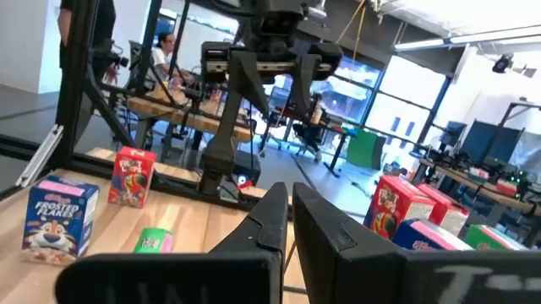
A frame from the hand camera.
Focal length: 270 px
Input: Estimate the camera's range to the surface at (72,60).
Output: 0.598 meters
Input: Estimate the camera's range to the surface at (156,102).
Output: 1.751 meters
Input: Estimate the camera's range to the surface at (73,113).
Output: 0.632 meters
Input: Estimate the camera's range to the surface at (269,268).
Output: 0.036 meters
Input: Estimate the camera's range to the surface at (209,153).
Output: 0.696 meters
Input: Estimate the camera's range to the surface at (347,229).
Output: 0.069 meters
